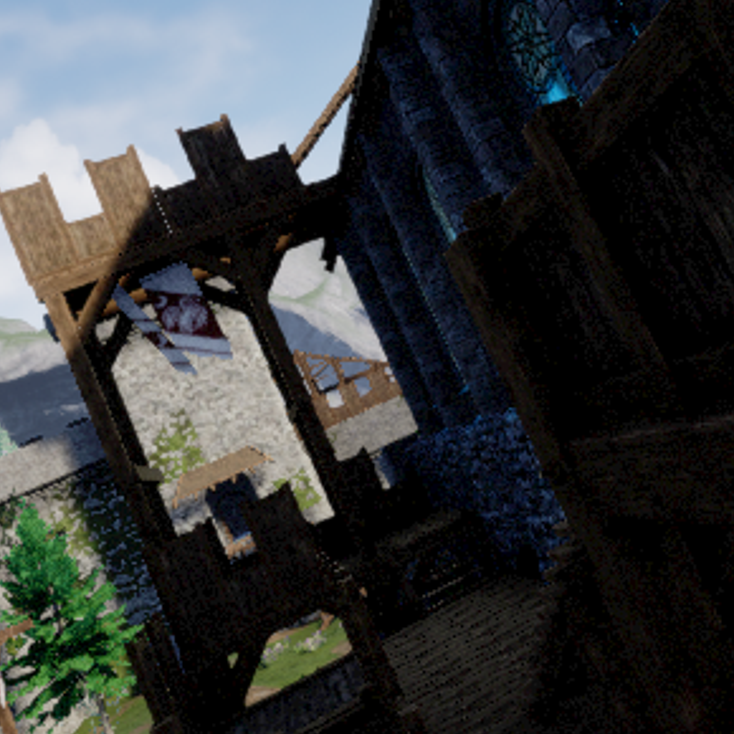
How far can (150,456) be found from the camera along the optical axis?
5017cm

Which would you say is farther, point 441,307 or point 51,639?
point 51,639

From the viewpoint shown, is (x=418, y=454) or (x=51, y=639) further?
(x=51, y=639)

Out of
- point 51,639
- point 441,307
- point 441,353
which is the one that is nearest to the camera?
point 441,307

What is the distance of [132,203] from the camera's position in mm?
17728

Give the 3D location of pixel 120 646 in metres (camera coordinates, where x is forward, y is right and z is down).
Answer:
(32.55, -9.17, 10.48)

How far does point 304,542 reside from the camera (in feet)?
56.0

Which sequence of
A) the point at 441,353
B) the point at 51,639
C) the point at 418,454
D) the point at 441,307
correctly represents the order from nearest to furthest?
1. the point at 441,307
2. the point at 441,353
3. the point at 418,454
4. the point at 51,639

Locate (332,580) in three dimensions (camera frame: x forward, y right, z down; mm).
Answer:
(9843, -353, 2492)

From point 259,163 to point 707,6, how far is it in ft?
56.3

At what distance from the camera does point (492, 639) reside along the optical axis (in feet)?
39.7

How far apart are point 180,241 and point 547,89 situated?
34.8ft

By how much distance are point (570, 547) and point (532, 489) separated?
26.6 ft

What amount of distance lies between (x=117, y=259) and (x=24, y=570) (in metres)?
18.7

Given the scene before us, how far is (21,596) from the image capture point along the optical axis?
3297 centimetres

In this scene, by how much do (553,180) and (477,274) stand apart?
85cm

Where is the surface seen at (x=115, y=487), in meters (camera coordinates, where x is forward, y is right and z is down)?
(52.58, -15.36, 7.27)

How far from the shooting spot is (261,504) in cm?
1705

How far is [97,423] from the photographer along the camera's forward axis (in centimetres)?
1696

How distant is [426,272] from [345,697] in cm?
728

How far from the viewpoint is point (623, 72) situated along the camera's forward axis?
84.7 inches

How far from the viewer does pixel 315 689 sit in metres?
14.5
